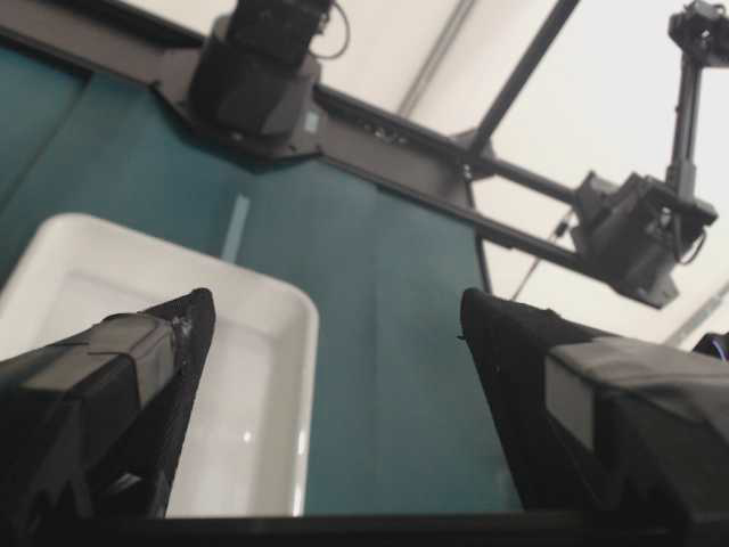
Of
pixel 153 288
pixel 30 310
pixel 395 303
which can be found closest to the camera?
pixel 30 310

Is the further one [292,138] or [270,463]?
[292,138]

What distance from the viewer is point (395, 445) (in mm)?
522

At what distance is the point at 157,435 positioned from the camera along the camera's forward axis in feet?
0.43

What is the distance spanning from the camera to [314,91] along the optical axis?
2.733ft

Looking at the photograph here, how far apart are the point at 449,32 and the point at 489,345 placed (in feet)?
3.59

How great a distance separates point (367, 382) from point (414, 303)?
116mm

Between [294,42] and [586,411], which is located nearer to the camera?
[586,411]

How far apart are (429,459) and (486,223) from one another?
0.33 metres

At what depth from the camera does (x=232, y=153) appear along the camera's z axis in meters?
0.69

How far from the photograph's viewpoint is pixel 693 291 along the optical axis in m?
1.63

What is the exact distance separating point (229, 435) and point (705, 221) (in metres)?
0.59

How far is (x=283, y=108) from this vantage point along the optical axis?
0.71 m

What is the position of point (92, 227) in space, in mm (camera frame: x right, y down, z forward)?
(-179, -29, 501)

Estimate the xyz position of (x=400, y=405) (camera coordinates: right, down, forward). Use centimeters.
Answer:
(3.7, 10.4, 55.3)

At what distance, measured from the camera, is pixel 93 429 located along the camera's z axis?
9.3 centimetres

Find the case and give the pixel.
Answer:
(263,343)

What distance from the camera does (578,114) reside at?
1.21 m
